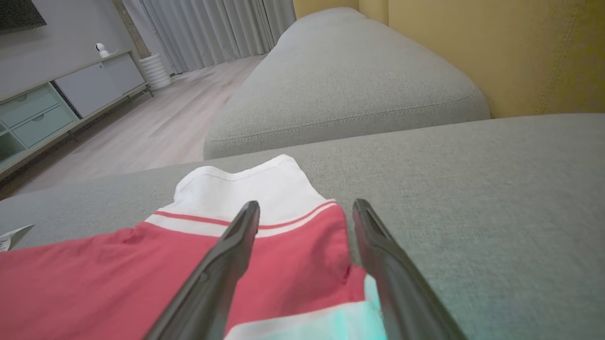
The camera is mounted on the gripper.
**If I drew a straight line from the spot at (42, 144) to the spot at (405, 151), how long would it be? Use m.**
2.33 m.

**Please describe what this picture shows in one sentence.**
The picture shows two dark gripper fingers over a red, white and pale teal piece of fabric on a grey upholstered surface, with a low cabinet and grey curtains in the background.

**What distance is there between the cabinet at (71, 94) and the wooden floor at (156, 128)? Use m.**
0.79 m.

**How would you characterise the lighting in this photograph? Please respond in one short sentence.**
The scene is evenly and softly lit, without harsh shadows.

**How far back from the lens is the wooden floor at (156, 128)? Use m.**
1.66 m.

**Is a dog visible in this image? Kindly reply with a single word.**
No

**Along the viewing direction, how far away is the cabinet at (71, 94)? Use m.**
1.72 m.

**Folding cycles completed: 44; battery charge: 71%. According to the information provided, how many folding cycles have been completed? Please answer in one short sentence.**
A total of 44 folding cycles have been completed.

